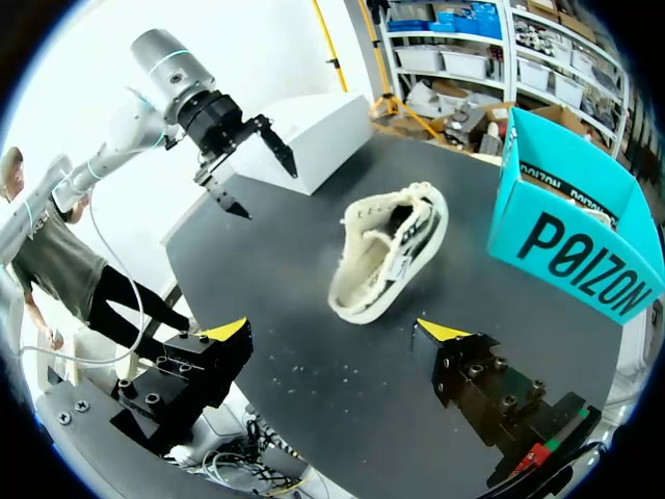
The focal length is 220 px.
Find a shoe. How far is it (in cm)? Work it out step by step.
Position in the image: (372, 257)
Edge pixels: (345, 215), (414, 275)
Apparent span = √((414 - 345)² + (275 - 215)²) = 91 px
Actual span ≈ 12.5 cm
Depth = focal length · actual span / apparent span = 220 · 12.5 / 91 = 30.2 cm
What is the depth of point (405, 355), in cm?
25.3
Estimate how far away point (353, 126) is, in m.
0.506
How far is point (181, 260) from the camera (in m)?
0.522
